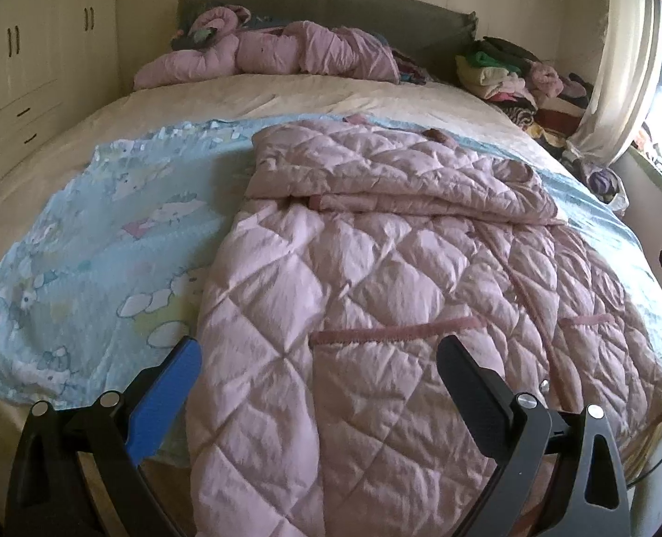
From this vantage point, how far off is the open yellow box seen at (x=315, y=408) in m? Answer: Can't see any open yellow box.
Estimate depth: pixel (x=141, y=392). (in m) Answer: Approx. 0.065 m.
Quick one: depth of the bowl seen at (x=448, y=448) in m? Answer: Not visible.
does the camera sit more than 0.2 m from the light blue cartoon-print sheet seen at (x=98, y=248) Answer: Yes.
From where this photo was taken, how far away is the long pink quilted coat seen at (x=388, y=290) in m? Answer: Approx. 0.230 m.
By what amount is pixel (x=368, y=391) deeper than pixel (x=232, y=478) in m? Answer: Approx. 0.045 m.
